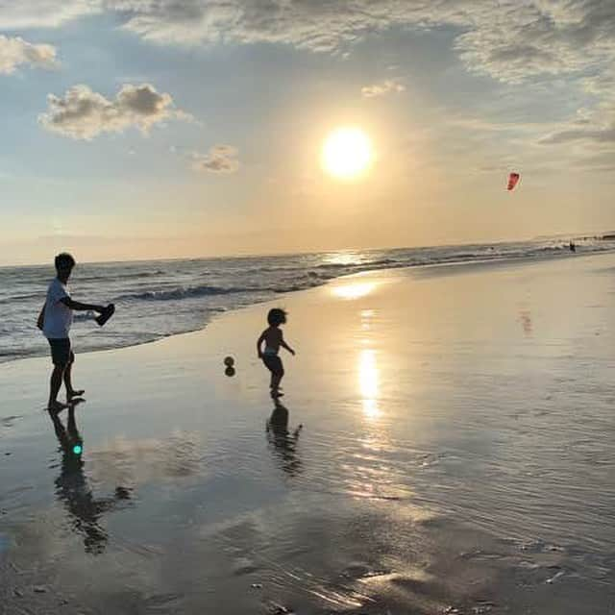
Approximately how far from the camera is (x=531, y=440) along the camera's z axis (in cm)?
568

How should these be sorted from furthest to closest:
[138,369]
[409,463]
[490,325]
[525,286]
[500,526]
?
[525,286] > [490,325] > [138,369] > [409,463] > [500,526]

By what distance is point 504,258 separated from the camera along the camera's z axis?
54.8 m

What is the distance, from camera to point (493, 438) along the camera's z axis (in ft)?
19.1

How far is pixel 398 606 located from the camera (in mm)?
3195

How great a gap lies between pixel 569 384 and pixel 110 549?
5.67 metres

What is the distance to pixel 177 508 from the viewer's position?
4.62 meters

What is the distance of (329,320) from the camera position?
16.8 m

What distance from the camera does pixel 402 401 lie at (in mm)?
7512

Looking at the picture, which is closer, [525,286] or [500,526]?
[500,526]

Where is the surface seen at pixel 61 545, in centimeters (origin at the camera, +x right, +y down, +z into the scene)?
(-157, 152, 413)

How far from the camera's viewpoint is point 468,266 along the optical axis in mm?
44469

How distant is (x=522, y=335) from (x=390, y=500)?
25.9 ft

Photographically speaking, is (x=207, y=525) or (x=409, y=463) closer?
(x=207, y=525)

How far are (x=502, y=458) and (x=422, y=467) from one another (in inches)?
26.3

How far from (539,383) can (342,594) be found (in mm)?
5249

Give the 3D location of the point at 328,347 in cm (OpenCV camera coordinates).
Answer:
(39, 75, 1214)

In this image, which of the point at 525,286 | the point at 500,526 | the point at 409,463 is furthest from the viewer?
the point at 525,286

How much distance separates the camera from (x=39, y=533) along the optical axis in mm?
4336

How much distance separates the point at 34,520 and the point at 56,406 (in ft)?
12.4

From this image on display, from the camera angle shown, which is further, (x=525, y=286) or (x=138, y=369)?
(x=525, y=286)

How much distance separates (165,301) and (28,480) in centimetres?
2429

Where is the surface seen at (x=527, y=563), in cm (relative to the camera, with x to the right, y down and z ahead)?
(120, 140, 354)
